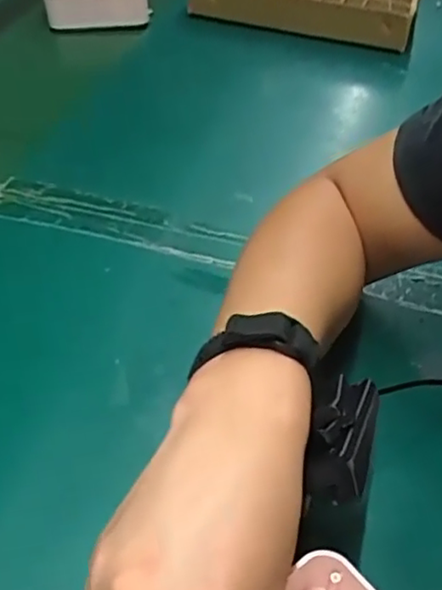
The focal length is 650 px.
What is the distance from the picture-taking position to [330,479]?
0.958 feet

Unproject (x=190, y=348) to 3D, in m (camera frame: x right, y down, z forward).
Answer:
(-0.021, 0.038, 0.450)

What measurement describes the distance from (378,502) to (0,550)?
0.715 ft

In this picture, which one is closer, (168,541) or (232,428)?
(168,541)

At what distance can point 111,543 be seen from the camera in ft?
0.78

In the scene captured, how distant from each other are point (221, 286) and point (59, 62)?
52.6cm

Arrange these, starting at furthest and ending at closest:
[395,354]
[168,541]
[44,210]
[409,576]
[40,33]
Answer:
[40,33] → [44,210] → [395,354] → [409,576] → [168,541]

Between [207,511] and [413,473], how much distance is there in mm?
194

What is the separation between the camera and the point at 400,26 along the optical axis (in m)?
0.83

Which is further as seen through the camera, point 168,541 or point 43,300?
point 43,300

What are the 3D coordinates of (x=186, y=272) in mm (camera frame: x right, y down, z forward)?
(-26, -16, 506)

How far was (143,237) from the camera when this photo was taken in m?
0.53

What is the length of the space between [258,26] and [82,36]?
22.3 cm

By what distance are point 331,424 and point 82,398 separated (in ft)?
0.63

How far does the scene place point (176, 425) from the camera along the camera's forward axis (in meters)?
0.27

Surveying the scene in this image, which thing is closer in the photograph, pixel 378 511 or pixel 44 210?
pixel 378 511

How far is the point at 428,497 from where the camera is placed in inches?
14.58

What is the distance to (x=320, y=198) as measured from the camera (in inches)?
16.35

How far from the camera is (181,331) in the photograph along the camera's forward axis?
45.8cm

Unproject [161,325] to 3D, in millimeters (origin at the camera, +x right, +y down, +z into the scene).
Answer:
(-42, 22, 466)

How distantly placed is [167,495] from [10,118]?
2.738 feet

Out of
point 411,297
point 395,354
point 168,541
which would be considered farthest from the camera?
point 411,297

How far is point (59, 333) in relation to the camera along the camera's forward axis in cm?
45.2
